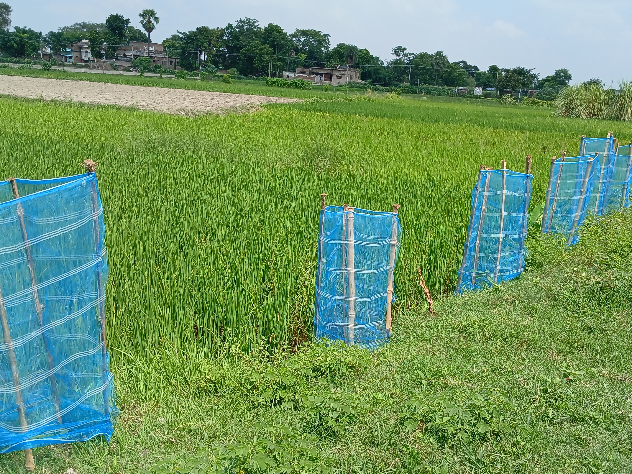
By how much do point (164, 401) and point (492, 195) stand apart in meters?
3.46

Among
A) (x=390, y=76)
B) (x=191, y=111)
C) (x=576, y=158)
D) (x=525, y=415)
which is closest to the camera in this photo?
(x=525, y=415)

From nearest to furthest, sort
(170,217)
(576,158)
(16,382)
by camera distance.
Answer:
(16,382) < (170,217) < (576,158)

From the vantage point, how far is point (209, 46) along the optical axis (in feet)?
215

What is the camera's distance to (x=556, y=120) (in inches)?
857

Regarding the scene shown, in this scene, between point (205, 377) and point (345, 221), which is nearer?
point (205, 377)

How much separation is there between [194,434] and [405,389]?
1.24 meters

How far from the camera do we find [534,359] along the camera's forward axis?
11.8ft

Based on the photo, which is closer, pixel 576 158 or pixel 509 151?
pixel 576 158

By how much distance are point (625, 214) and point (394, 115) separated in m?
13.1

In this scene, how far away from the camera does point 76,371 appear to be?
263 cm

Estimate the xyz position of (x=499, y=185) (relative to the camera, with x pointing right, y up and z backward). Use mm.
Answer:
(1757, 493, -5024)

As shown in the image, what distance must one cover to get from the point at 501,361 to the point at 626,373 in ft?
2.67

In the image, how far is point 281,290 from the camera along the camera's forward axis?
396 centimetres

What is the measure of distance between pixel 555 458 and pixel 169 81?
42593 millimetres

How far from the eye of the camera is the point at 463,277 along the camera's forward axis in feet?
16.8

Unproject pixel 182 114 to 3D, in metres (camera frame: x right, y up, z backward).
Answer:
(-4.01, 3.72, -16.64)

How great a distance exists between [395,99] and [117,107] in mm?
23256

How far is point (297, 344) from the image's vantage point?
13.4 ft

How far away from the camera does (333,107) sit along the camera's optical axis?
75.5 feet

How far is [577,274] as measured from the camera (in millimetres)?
4783

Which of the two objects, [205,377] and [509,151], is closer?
[205,377]

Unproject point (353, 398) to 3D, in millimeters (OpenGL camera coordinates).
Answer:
(214, -897, -2983)
